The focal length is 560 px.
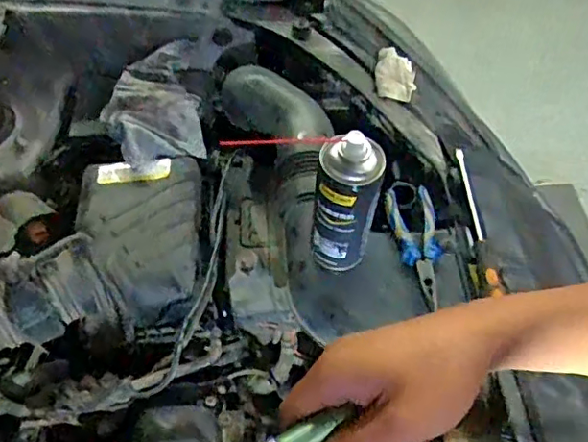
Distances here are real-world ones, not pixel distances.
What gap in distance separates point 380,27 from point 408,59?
0.204 feet

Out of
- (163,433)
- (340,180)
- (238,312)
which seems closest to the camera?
(340,180)

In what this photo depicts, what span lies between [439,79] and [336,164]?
1.300 feet

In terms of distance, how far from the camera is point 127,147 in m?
0.802

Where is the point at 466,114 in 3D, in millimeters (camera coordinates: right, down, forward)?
(260, -160, 824)

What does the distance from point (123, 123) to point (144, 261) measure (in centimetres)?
20.0

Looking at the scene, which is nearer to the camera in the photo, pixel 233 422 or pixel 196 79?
pixel 233 422

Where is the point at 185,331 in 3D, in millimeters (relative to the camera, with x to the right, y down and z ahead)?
(-124, 128, 662)

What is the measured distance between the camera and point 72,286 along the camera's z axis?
70.1 cm

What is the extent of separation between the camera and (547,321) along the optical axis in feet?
1.152

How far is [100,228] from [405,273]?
1.321ft

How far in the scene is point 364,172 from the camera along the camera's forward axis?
51.7cm

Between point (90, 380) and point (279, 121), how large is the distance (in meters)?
0.426

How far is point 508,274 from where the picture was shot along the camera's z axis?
651mm

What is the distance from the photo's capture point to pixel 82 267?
2.280ft

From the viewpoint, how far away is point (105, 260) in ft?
2.334

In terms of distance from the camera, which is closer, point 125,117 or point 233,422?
point 233,422

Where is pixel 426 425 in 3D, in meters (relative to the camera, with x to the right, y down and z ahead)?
(0.078, 0.120, 0.322)

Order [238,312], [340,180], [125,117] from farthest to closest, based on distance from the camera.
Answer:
[125,117], [238,312], [340,180]

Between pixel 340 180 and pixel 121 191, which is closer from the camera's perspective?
pixel 340 180

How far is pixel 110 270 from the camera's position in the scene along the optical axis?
706 mm

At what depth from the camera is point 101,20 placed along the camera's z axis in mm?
833

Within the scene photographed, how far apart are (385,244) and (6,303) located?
1.466 ft
